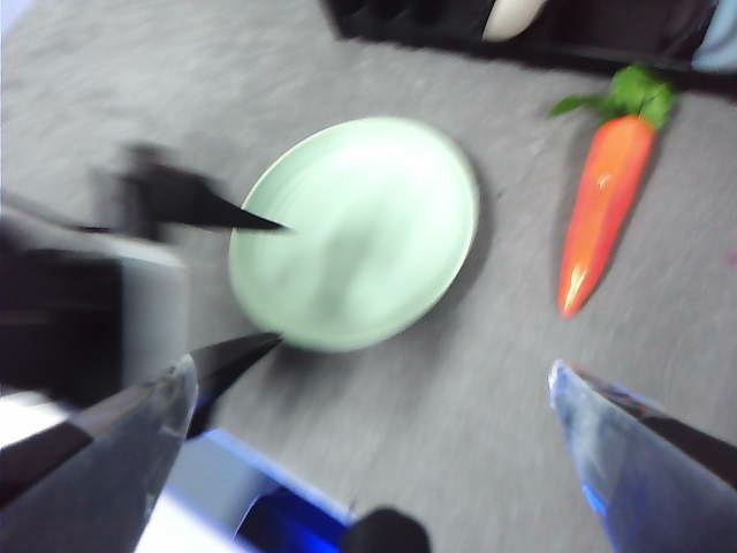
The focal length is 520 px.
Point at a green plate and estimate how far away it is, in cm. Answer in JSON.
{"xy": [374, 195], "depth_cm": 43.6}
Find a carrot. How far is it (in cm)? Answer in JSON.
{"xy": [638, 103], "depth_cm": 37.3}
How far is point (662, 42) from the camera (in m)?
0.399
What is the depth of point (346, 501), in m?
0.340
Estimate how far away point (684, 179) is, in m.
0.366
